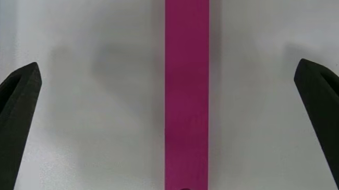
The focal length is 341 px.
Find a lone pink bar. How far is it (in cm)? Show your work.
Position in the image: (187, 60)
Opposite edges: (164, 60), (209, 60)
Size in pixels = 209 − 164 = 45 px
Actual size ≈ 1.8 cm
Distance = focal length × actual size ÷ size in pixels = 341 × 1.8 ÷ 45 = 13.6 cm
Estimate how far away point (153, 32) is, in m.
0.144
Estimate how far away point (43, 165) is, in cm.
15.1
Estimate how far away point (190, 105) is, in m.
0.138
